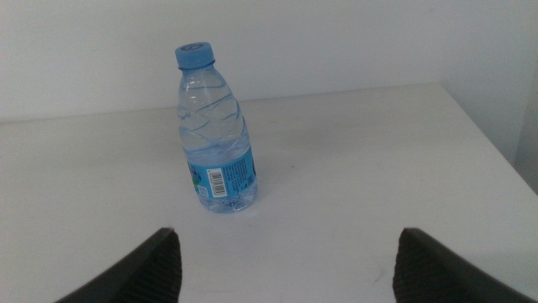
what is distance of the blue cap at (x=193, y=54) to the camera
I need it in centimeters. -> 31.4
what is distance of the bottle at (x=213, y=133) to the camera
I need it in centimeters. -> 34.0
How wide is the bottle at (x=213, y=133) where the fingers would close on it in centimeters? -> 6.2
